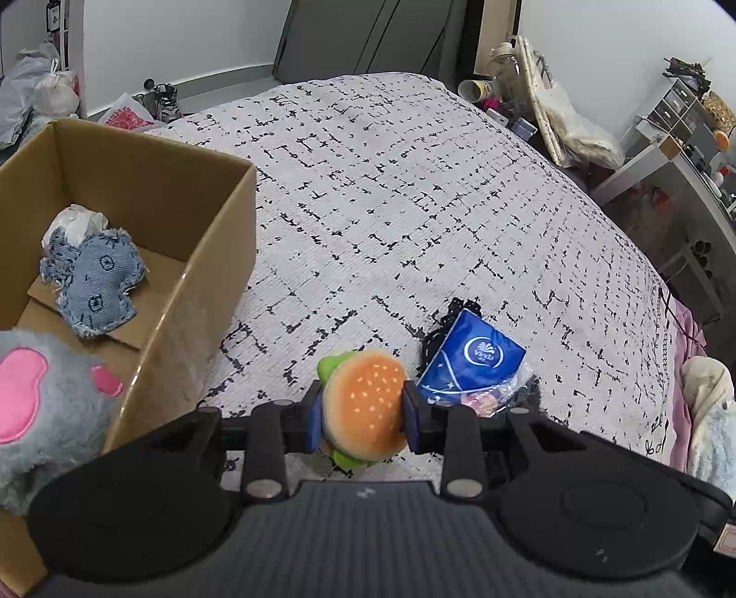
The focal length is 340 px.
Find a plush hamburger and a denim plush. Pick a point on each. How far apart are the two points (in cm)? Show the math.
Plush hamburger: at (366, 405), depth: about 12.7 cm
Denim plush: at (94, 280), depth: about 14.5 cm
Difference across the image: about 15.8 cm
Depth difference = 14.5 - 12.7 = 1.8 cm
Distance = sqrt(difference across the image^2 + depth difference^2) = sqrt(15.8^2 + 1.8^2) = 15.9 cm
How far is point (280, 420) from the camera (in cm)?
9.3
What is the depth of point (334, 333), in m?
0.221
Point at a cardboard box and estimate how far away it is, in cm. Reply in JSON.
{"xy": [215, 239], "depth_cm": 12.0}
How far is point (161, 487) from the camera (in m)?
0.053
